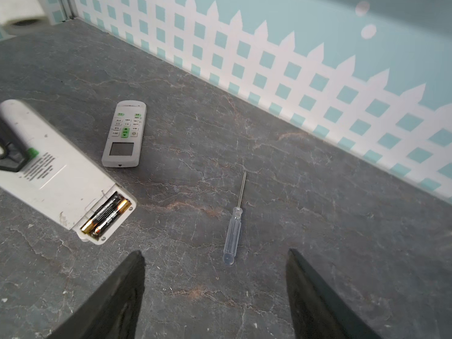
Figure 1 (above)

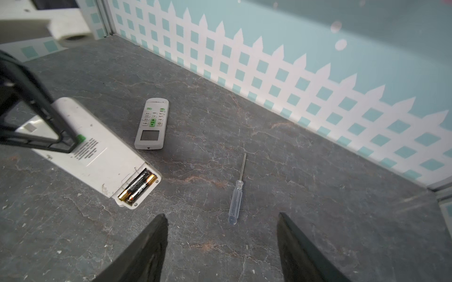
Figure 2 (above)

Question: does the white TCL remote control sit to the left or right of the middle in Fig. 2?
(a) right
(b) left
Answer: (b) left

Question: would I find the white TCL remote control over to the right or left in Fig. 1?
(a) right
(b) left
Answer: (b) left

